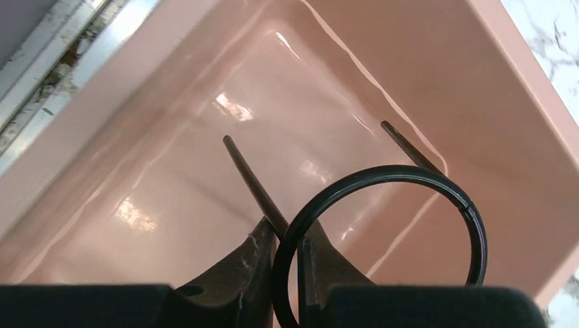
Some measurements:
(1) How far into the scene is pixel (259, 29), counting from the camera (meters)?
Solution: 0.249
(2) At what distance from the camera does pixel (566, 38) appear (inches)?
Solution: 12.6
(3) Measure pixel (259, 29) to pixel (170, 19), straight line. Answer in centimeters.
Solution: 14.9
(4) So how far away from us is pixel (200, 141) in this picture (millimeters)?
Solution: 254
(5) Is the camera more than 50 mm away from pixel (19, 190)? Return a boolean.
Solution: true
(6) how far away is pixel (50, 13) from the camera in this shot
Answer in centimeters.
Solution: 23.9
